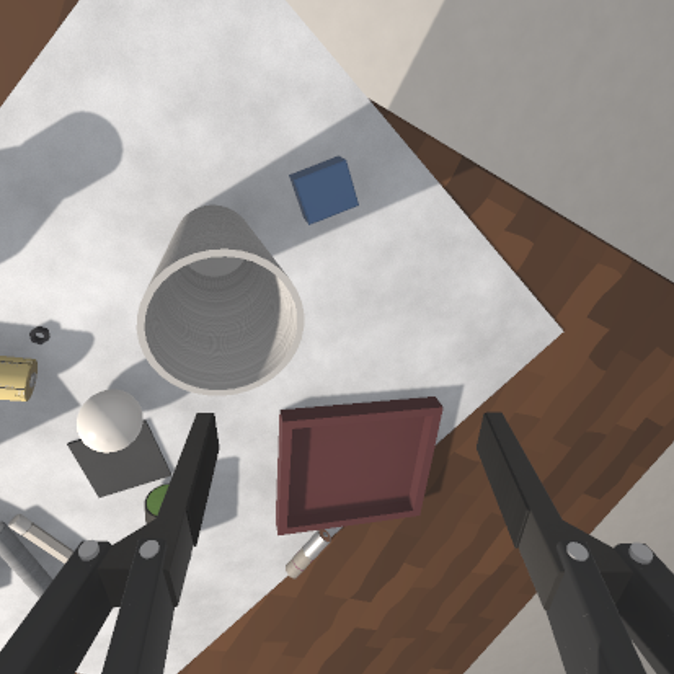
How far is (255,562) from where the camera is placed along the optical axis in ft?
1.432

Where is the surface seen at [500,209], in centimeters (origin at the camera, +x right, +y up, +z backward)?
(11.2, 8.9, -32.8)

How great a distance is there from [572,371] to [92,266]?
38.5cm

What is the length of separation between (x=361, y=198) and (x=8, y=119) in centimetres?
19.8

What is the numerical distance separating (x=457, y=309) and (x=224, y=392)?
21.0 cm

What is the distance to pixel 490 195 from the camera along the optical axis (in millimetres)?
321

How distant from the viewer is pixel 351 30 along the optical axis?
1026 mm

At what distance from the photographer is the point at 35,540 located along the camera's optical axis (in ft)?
1.144

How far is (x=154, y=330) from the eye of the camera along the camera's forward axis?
0.650 feet

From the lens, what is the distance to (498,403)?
420 millimetres

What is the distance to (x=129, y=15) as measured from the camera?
0.716 ft

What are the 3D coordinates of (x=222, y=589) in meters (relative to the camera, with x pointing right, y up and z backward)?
(-0.105, -0.228, -0.443)

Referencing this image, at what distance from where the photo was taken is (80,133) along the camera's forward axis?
0.237 m

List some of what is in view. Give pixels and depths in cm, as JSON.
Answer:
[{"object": "cup", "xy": [219, 307], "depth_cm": 26.2}, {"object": "tray", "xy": [354, 462], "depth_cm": 40.4}, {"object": "ball", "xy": [110, 420], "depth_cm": 28.6}, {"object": "block", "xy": [323, 190], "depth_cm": 26.9}, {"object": "tile", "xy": [123, 464], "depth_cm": 34.5}, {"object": "nut", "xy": [36, 338], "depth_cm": 28.2}]
